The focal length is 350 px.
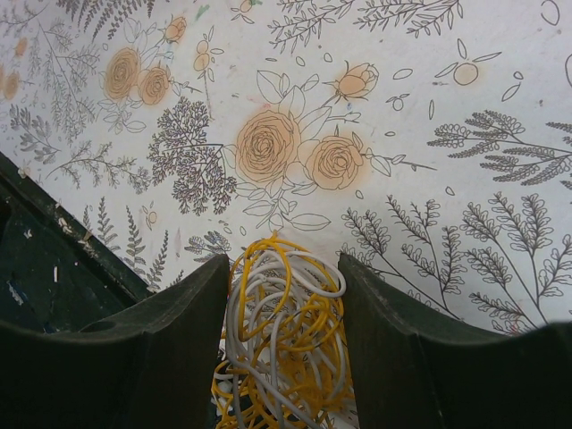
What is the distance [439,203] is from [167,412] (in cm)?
12.1

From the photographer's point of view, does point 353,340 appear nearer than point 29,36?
Yes

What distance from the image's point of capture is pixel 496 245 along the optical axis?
5.16 inches

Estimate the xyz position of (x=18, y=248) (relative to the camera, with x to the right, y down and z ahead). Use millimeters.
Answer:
(-241, 27, 312)

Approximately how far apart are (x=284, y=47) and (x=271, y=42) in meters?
0.01

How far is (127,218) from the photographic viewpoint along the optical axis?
236mm

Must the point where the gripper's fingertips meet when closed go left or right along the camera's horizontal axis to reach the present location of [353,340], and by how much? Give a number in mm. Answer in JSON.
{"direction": "right", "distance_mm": 24}

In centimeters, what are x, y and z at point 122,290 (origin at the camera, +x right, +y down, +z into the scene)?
(-11.1, 4.9, 23.7)

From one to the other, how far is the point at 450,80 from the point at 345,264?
0.291ft

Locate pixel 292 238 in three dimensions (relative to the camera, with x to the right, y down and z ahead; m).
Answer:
(0.003, 0.010, 0.173)

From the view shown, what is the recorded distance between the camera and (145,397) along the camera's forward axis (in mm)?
63

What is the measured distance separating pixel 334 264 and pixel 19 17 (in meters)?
0.41

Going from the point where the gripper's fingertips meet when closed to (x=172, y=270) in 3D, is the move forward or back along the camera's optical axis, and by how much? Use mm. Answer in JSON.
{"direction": "forward", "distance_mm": 61}

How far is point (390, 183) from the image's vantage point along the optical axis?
0.15 m

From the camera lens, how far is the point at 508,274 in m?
0.13

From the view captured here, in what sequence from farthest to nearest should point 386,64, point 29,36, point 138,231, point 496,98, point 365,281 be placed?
point 29,36 > point 138,231 > point 386,64 > point 496,98 > point 365,281

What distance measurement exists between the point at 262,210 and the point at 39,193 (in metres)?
0.24

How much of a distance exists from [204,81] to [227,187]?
0.232ft

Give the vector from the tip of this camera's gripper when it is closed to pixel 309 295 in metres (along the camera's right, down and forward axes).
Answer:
(0.011, 0.012, -0.007)

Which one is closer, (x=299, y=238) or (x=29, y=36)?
(x=299, y=238)

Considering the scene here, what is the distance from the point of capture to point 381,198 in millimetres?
154

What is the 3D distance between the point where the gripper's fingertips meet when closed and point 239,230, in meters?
0.05

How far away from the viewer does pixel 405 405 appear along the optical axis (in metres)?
0.07

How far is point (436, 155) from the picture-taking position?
0.14 m

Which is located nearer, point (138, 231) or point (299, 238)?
point (299, 238)

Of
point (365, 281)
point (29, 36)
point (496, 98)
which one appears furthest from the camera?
point (29, 36)

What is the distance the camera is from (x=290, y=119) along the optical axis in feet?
0.59
